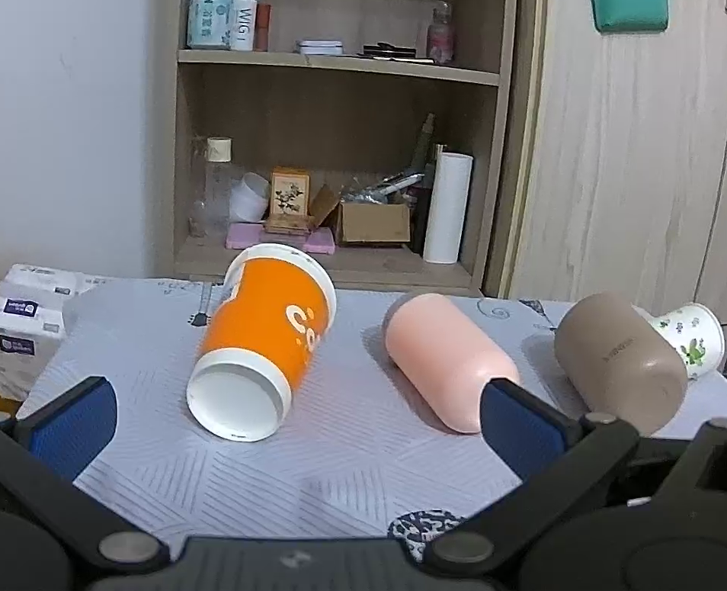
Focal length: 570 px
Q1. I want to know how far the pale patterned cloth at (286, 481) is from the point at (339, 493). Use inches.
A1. 1.2 in

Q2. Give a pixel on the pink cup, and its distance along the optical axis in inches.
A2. (449, 363), 14.0 in

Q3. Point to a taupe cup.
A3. (621, 363)

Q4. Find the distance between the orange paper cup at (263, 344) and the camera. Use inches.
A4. 12.7 in

